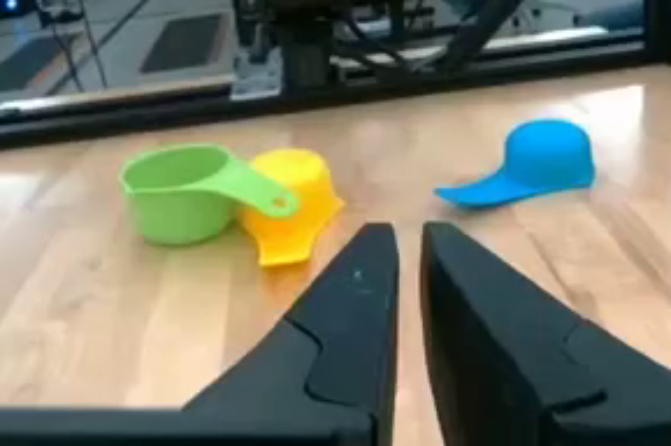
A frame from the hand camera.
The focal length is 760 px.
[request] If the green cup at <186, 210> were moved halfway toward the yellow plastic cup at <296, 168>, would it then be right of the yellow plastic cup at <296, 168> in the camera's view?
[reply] no
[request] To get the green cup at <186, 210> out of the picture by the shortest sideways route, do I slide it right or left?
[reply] left
